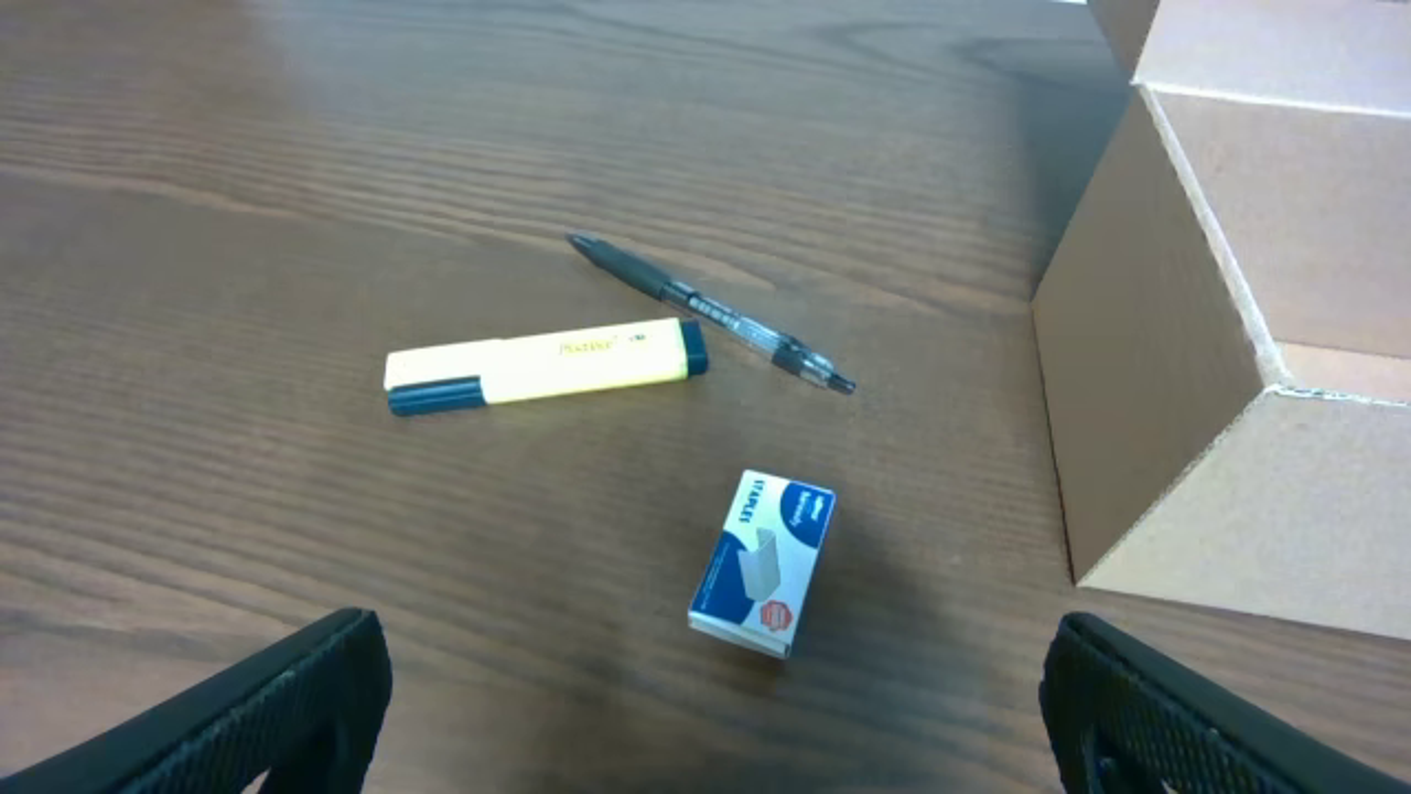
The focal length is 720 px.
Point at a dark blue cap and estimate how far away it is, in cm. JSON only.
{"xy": [444, 395], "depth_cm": 25.6}
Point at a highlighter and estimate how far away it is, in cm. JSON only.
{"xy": [481, 373], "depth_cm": 25.8}
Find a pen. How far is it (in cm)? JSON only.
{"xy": [796, 360], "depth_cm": 27.7}
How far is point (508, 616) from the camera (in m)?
0.217
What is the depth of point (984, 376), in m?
0.282
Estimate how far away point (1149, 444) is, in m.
0.192
